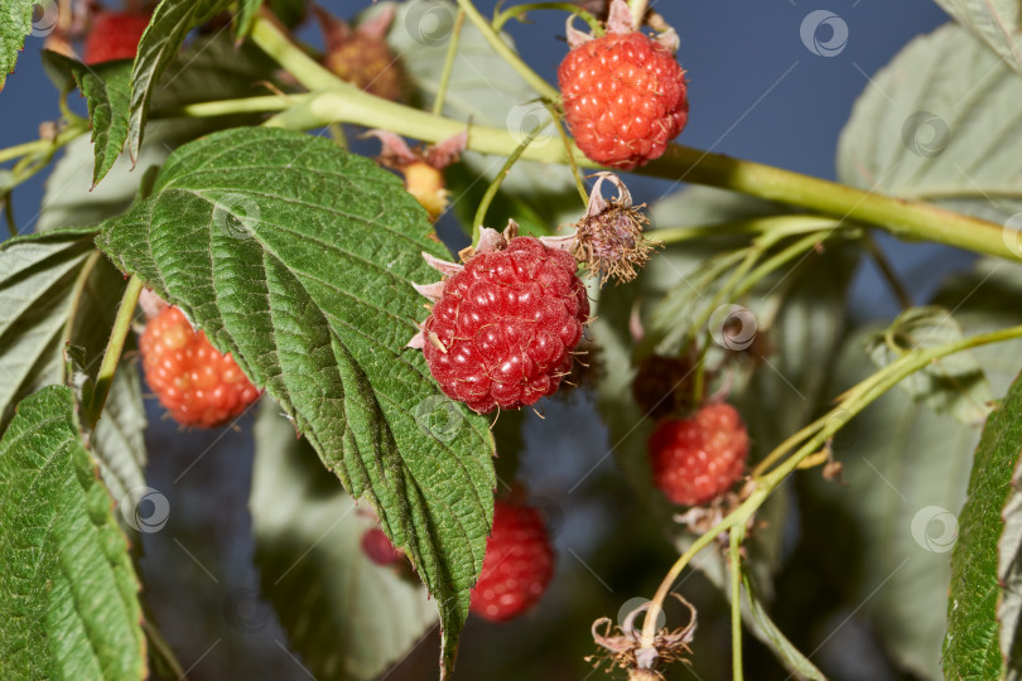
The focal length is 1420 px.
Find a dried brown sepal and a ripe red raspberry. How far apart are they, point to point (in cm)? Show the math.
Dried brown sepal: at (612, 235), depth ≈ 16.4 cm
Ripe red raspberry: at (506, 325), depth ≈ 15.2 cm
Gap in the image plane ≈ 1.6 cm
Depth gap = 16.4 − 15.2 = 1.2 cm
Straight-line distance = √(gap in the image plane² + depth gap²) = √(1.6² + 1.2²) = 2.0 cm
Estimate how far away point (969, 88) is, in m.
0.245
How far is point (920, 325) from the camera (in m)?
0.201
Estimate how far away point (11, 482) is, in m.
0.153
